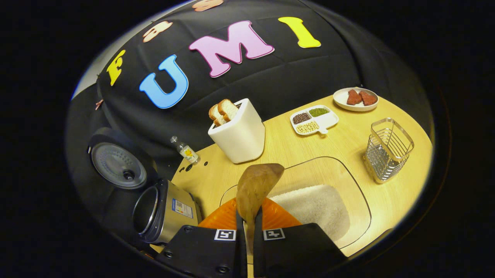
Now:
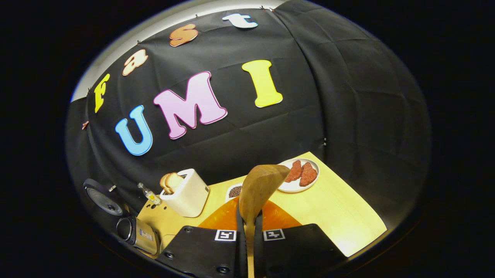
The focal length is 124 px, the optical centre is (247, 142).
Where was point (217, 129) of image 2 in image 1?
[263, 64]
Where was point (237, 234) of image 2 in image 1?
on the gripper
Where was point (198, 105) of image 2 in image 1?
[242, 43]
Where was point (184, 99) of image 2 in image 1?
[226, 40]
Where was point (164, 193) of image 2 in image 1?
[215, 125]
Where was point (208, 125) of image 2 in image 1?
[255, 60]
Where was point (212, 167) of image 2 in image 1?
[261, 104]
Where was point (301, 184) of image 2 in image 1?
[365, 104]
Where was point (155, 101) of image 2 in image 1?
[191, 47]
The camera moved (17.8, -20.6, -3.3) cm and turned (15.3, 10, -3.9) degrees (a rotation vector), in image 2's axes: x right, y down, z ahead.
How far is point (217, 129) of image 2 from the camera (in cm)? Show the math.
Same point in image 1: (263, 64)
Lens distortion: too large to triangulate
Depth by eye: about 63.7 cm
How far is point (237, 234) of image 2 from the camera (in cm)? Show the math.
Same point in image 1: it moves with the camera, so can't triangulate
Depth by eye: about 6.2 cm
